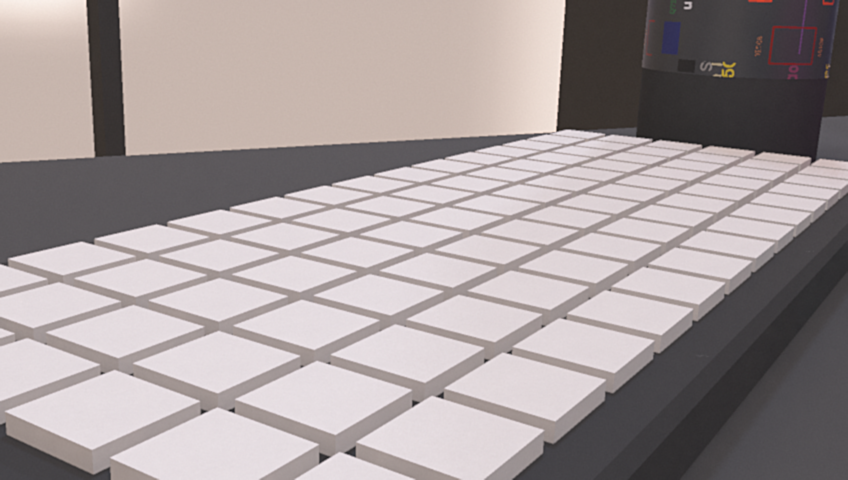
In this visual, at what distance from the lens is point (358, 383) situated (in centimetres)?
12.2

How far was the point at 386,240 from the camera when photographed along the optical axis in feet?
0.64

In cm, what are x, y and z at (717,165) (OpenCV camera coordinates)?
(9.5, -2.4, 30.0)

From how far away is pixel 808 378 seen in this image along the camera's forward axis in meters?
0.17

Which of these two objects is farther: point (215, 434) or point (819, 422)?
point (819, 422)

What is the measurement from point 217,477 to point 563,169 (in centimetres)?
20.6

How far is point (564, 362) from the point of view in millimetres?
133

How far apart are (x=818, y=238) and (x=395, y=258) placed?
107 millimetres

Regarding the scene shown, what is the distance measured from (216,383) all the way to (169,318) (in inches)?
1.06

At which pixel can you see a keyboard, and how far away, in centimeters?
(500,420), 11.3 centimeters

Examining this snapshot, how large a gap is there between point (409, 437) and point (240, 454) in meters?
0.02

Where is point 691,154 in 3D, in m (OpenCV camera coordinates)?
(0.092, -0.029, 0.320)

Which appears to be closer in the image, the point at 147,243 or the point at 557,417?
the point at 557,417

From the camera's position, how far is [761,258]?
19.5cm

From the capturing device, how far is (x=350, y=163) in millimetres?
376

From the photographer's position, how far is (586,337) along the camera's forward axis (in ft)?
0.47

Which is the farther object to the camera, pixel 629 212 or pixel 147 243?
pixel 629 212

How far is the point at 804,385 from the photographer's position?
6.71 inches
